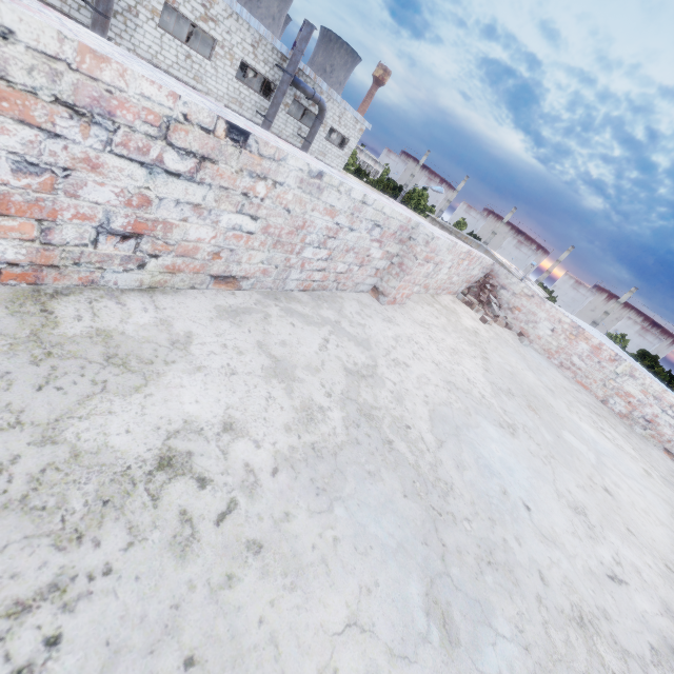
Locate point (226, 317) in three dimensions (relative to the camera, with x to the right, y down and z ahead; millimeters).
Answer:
(-563, -100, 1724)

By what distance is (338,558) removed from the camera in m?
1.07

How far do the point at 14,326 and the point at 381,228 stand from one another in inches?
87.5

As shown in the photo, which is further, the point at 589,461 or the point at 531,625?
the point at 589,461

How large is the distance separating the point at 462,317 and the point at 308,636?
468 centimetres

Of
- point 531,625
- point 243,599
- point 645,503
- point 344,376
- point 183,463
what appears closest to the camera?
point 243,599

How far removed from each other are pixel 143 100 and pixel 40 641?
1.37 meters

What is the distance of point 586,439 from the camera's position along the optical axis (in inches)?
145

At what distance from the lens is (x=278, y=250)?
6.49 feet

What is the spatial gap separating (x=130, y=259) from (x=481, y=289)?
248 inches

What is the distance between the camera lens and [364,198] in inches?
86.4

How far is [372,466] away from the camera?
1.48 m

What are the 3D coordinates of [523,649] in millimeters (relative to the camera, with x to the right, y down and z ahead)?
(666, 1112, 1200)

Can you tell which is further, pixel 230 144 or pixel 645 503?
pixel 645 503

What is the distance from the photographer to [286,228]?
6.21 ft

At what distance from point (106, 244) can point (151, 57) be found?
71.2 feet

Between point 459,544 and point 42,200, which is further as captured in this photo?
point 459,544

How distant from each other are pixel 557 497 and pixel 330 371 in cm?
179

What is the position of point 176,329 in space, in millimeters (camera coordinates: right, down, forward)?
(-693, -34, 1455)

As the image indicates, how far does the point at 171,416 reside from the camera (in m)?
1.12

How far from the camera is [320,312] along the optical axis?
2395mm

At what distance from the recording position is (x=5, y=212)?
3.33 ft

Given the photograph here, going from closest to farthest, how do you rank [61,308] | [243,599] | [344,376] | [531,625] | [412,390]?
1. [243,599]
2. [61,308]
3. [531,625]
4. [344,376]
5. [412,390]
